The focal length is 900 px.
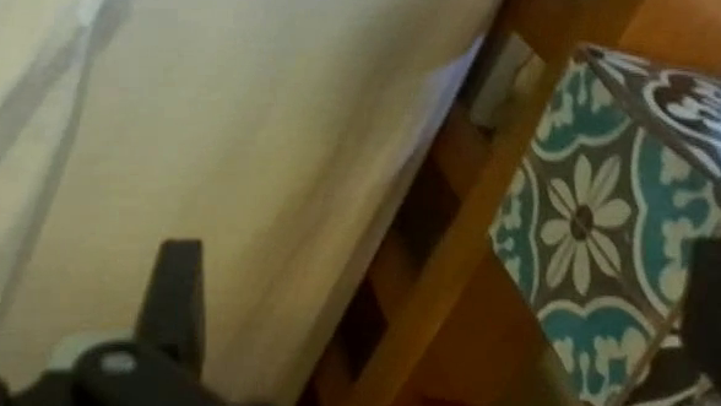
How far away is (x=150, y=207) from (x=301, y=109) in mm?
104

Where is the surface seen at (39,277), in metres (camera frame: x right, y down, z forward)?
(-0.190, 0.044, 0.519)

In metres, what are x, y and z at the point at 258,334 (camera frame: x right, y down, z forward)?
(-0.069, 0.087, 0.597)

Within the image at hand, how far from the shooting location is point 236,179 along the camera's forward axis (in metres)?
0.518

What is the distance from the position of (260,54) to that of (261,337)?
0.208 meters

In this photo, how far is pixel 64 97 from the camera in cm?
44.2

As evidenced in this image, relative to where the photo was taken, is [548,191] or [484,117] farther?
[484,117]

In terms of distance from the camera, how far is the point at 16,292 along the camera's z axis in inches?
20.50

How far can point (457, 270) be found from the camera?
0.489m

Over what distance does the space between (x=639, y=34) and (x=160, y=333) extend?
334 millimetres

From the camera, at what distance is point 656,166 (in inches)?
13.45

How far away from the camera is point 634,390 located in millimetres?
343

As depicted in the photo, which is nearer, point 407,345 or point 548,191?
point 548,191

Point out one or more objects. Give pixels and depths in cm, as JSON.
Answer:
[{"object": "pale sheet", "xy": [276, 22], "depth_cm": 47.3}]

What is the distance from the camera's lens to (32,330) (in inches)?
21.34

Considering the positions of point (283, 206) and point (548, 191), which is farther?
point (283, 206)

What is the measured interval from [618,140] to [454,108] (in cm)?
18.8

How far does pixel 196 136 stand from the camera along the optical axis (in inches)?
19.45
